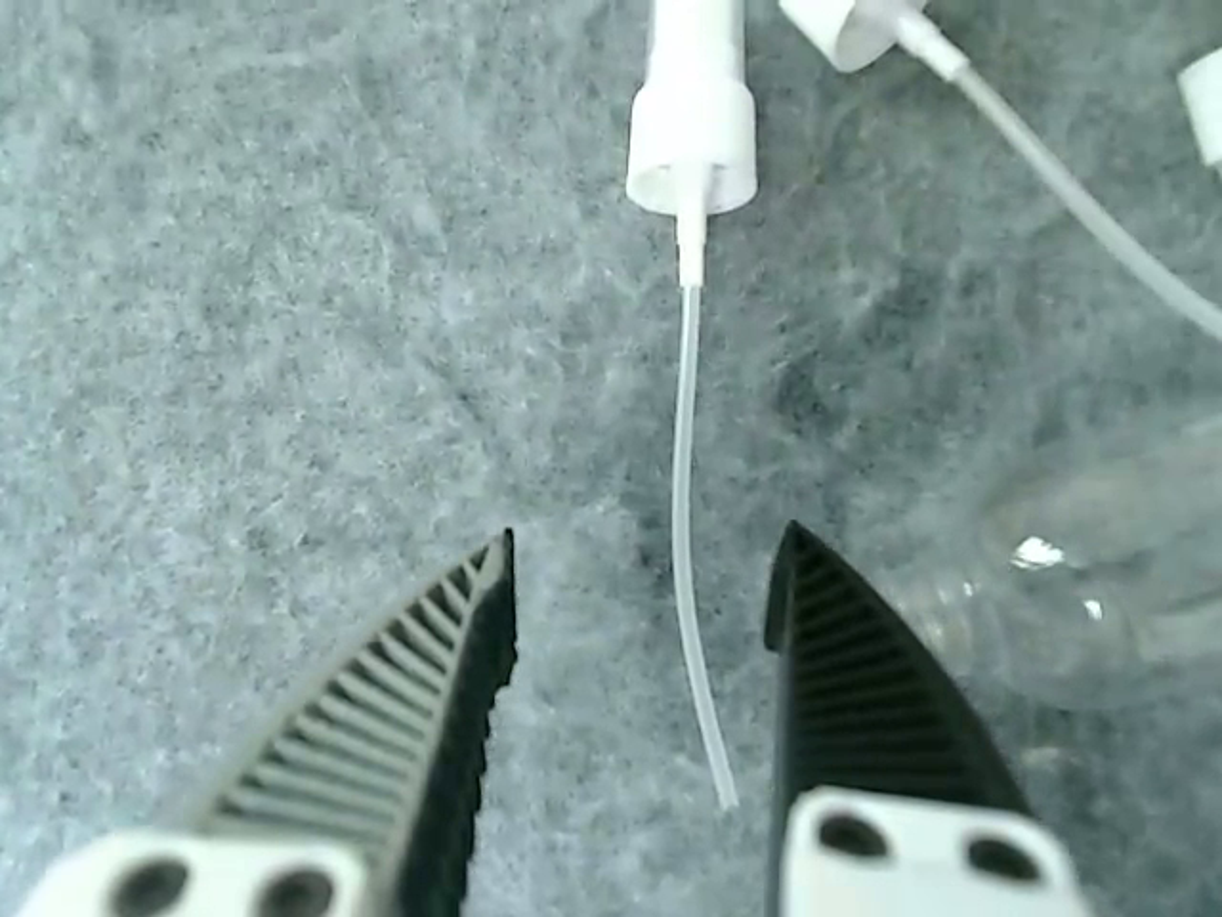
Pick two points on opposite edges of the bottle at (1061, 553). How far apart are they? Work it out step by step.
Real size ≈ 4.3 cm
Endpoints: (1040, 460), (1098, 707)
Apparent size = √((1098 - 1040)² + (707 - 460)²) = 254 px
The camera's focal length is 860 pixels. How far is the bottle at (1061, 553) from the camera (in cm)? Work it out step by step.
Depth = focal length × real size / apparent size = 860 × 4.3 / 254 = 14.6 cm
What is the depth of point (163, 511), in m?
0.154
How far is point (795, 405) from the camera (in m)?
0.148
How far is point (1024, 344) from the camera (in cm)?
14.6
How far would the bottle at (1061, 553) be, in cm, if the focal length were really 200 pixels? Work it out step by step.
Depth = focal length × real size / apparent size = 200 × 4.3 / 254 = 3.4 cm
